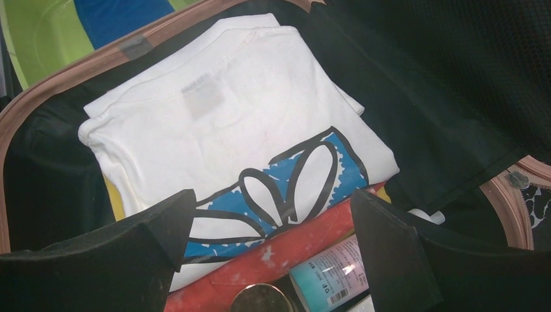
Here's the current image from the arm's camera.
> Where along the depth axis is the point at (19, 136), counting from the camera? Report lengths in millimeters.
~313 mm.
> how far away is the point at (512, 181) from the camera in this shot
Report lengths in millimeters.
~210 mm.
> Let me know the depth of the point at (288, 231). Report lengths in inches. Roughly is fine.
~10 in.
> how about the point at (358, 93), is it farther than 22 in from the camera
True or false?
False.
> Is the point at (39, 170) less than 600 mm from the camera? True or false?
True.
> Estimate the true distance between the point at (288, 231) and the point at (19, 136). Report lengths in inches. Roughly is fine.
~13 in.
